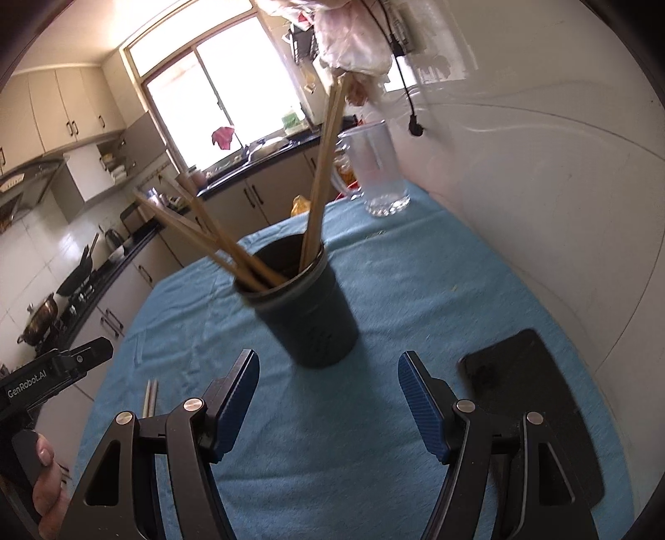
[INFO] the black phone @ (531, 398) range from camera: 0.121 m
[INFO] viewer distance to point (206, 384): 0.261 m
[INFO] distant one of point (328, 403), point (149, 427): Point (328, 403)
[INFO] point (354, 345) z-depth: 0.235 m
